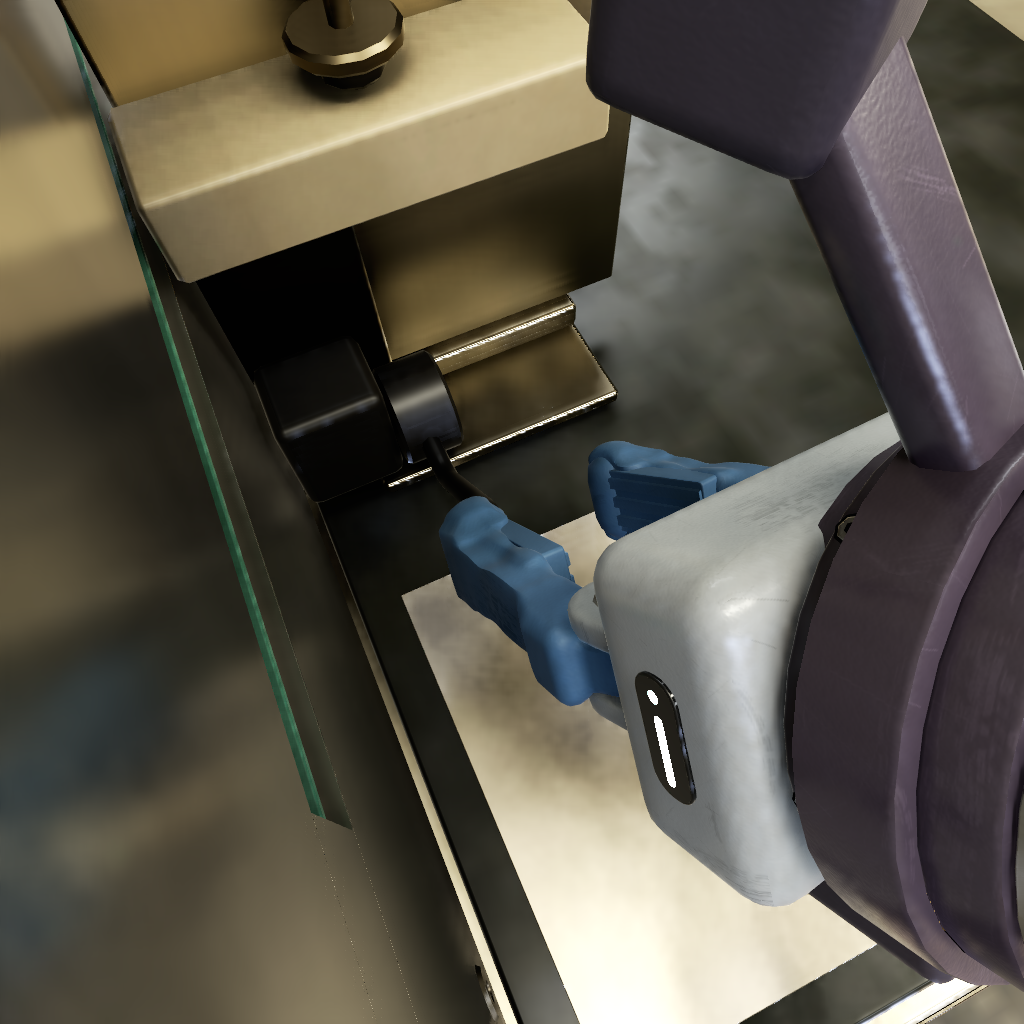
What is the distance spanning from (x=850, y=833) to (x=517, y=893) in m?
0.178

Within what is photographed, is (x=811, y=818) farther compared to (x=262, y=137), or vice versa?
(x=262, y=137)

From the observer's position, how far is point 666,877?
231 millimetres

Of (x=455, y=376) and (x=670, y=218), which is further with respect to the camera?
(x=670, y=218)

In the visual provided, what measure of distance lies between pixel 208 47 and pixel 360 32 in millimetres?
40

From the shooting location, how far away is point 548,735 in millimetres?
252

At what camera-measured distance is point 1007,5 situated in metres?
0.447

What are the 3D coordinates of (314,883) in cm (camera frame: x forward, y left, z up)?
(9.3, 2.4, -4.5)

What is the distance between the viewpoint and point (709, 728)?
0.089 metres

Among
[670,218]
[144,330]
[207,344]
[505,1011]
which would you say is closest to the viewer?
[144,330]

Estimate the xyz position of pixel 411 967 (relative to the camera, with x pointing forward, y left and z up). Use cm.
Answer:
(12.9, 1.7, -7.6)

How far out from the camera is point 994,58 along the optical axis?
40.3 cm

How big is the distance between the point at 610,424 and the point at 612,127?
107 mm

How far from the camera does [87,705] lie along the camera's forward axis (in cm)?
5.6

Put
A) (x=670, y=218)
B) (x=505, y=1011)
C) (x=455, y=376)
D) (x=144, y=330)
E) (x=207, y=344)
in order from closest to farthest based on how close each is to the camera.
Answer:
1. (x=144, y=330)
2. (x=207, y=344)
3. (x=505, y=1011)
4. (x=455, y=376)
5. (x=670, y=218)

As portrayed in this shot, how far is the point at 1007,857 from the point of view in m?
0.066

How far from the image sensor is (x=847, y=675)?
2.95 inches

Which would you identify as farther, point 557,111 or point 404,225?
point 404,225

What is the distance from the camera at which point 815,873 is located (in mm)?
95

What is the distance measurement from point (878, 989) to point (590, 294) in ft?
0.887

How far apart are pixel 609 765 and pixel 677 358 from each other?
0.168 metres

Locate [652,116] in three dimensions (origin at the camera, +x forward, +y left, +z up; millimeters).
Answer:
(69, -13, 35)

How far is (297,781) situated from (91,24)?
0.170 m
